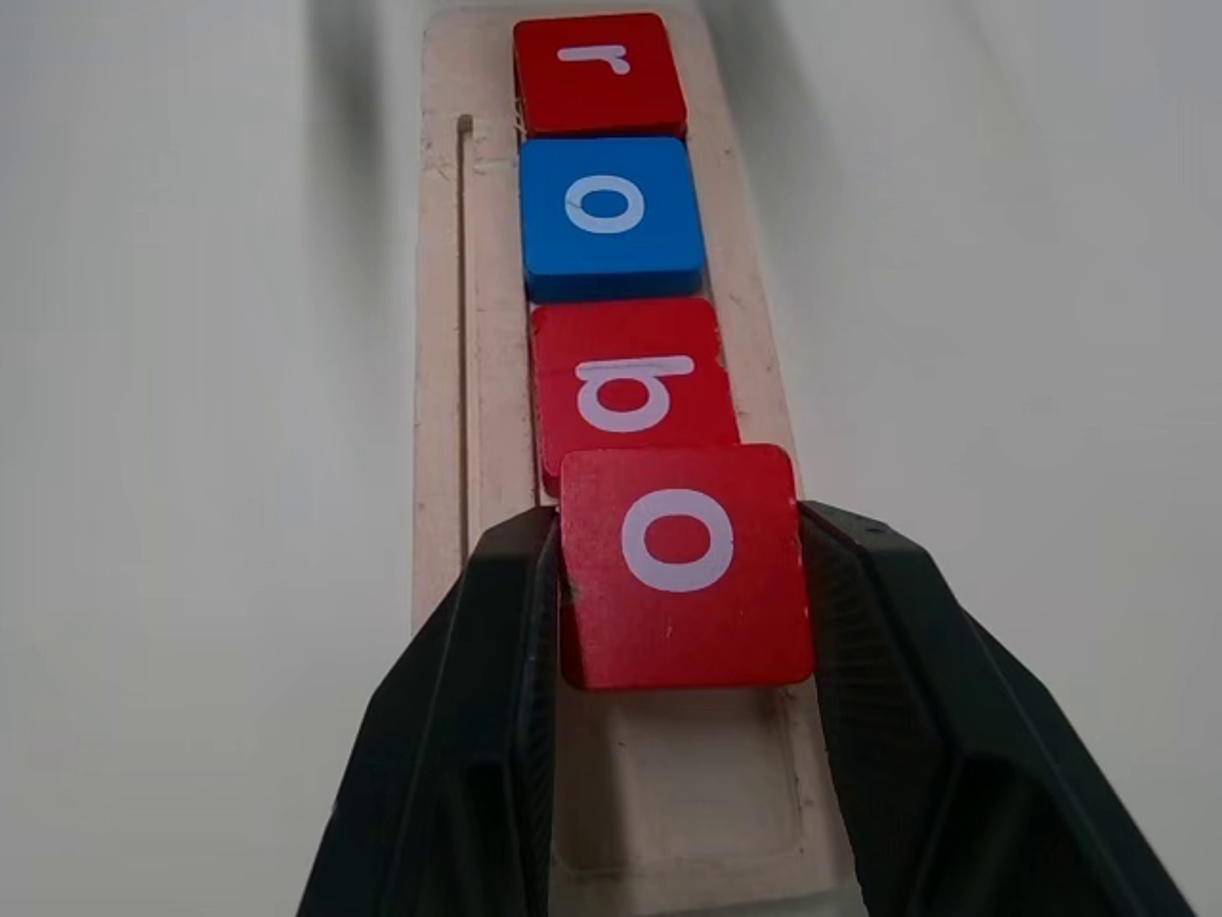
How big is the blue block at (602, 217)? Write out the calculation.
Physical size: about 3.2 cm
Edges: (522, 222), (697, 213)
Size in pixels = sqrt((697 - 522)^2 + (222 - 213)^2) = 175 px
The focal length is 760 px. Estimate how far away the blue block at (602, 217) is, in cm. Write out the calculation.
Distance from the camera = focal length * physical size / size in pixels = 760 * 3.2 / 175 = 13.9 cm
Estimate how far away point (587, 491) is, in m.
0.10
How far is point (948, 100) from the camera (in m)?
0.17
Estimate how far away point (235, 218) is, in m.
0.15
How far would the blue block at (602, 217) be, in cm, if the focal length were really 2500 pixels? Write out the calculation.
Distance from the camera = focal length * physical size / size in pixels = 2500 * 3.2 / 175 = 45.7 cm
